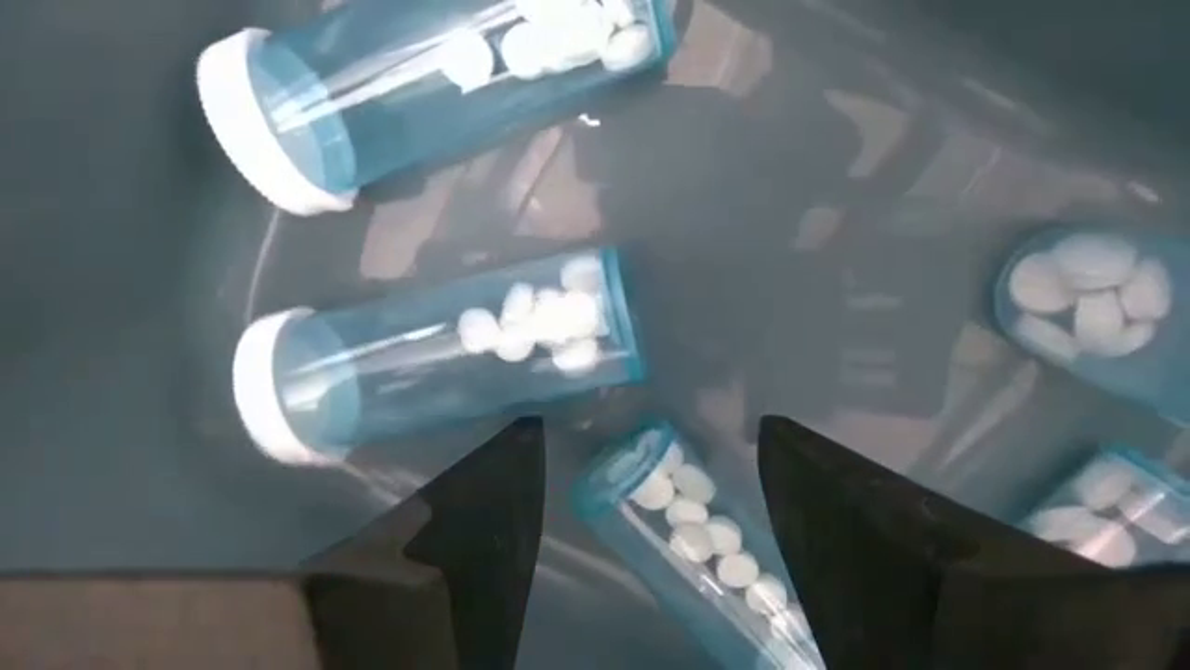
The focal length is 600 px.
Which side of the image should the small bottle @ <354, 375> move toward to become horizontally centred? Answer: Right
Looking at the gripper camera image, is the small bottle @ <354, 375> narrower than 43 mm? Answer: Yes
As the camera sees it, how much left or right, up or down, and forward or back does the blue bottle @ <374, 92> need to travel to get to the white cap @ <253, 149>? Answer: 13 mm to the left; 11 mm down; 9 mm back
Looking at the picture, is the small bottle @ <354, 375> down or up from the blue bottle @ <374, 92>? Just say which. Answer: Down
